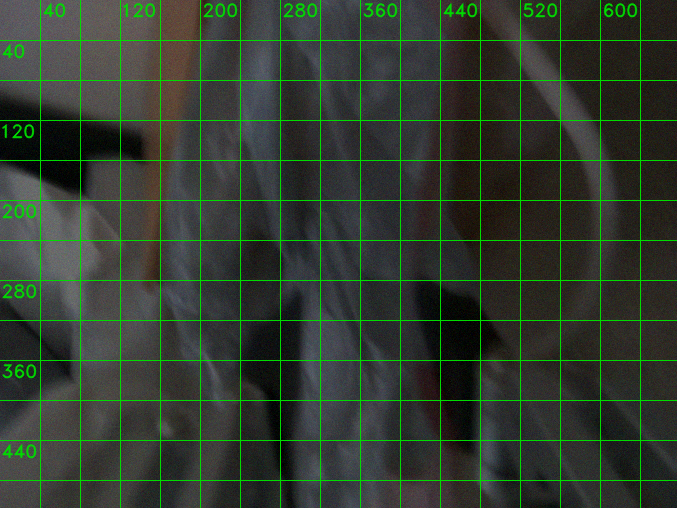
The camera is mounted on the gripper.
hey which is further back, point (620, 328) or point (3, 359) point (3, 359)
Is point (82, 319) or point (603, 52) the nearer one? point (603, 52)
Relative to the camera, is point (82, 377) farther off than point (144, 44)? No.
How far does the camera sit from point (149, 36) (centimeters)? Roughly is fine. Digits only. 60
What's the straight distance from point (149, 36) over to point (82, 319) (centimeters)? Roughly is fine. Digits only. 38
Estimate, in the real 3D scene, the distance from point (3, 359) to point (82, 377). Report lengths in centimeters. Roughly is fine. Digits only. 15
